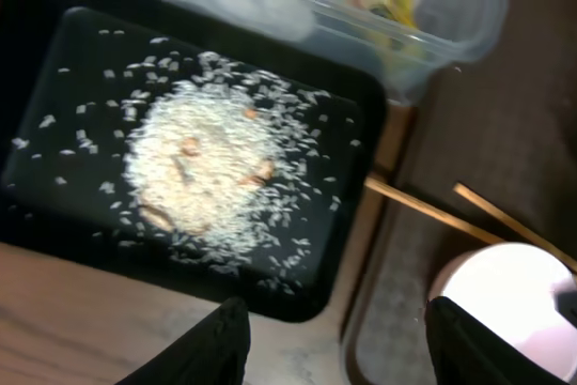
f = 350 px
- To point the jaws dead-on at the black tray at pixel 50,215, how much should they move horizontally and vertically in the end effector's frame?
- Left by 21.5 centimetres, then down by 5.7 centimetres.
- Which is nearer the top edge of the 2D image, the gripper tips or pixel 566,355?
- The gripper tips.
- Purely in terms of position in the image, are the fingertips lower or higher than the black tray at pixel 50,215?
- Lower.
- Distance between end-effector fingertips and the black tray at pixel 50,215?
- 27.1 centimetres.
